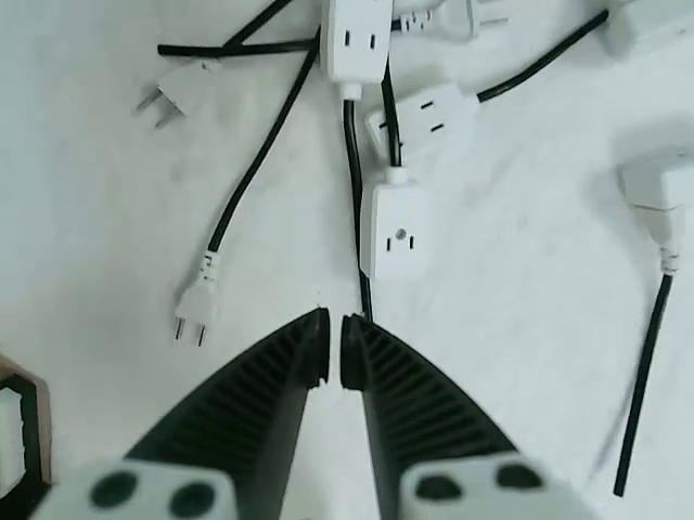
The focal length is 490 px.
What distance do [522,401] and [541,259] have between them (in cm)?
8.1

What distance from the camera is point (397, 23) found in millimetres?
245

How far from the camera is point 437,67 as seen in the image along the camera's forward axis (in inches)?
9.82

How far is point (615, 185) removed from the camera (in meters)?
0.260

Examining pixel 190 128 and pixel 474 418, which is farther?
pixel 190 128

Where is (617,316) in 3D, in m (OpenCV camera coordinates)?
(0.152, 0.035, 0.272)

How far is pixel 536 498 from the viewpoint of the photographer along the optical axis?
0.231 feet

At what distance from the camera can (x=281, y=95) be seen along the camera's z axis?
0.251m

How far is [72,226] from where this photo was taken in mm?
259

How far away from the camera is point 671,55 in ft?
0.835

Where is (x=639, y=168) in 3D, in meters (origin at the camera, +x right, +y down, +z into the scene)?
(0.145, -0.041, 0.241)

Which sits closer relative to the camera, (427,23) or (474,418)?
(474,418)

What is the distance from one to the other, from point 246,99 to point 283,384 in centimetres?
18.5

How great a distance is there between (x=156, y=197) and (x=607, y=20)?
243 millimetres

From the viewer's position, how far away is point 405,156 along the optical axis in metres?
0.240

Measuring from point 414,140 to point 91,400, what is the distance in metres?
0.223
